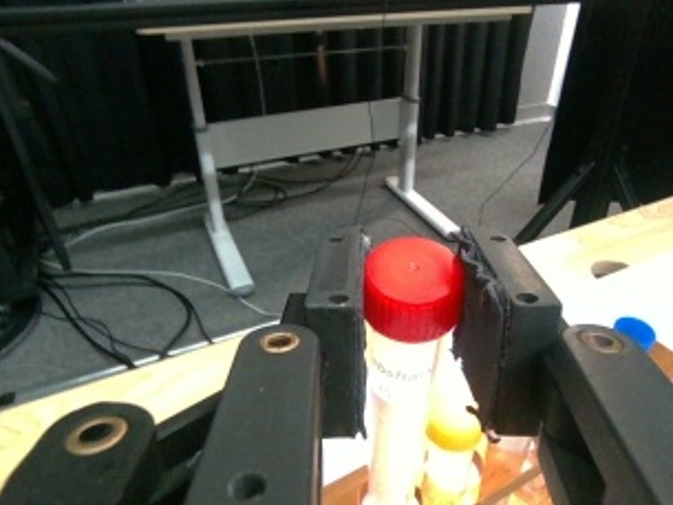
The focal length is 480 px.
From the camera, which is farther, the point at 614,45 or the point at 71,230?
the point at 71,230

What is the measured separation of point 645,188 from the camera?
135.4cm

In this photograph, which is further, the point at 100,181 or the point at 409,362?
the point at 100,181

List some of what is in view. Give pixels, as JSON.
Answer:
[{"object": "red-capped clear plastic tube", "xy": [407, 351]}]

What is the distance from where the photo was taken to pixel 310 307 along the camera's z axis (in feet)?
0.240

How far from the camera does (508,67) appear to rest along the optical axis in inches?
94.32

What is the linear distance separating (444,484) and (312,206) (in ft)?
5.757

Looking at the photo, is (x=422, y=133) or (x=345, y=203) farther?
(x=422, y=133)

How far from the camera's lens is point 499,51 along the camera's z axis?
2.281 m

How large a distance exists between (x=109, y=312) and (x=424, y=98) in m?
1.668

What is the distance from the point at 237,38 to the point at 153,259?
2.759 feet

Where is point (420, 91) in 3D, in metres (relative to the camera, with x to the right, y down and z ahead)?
(0.401, -0.767, 2.257)

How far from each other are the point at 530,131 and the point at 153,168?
1.930 m

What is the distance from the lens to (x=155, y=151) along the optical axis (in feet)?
6.337

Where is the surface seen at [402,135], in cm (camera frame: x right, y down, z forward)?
(25.0, -43.8, 178.3)

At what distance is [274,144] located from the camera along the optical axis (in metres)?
1.658

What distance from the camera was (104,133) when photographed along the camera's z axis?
6.053 feet

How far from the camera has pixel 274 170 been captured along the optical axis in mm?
2178
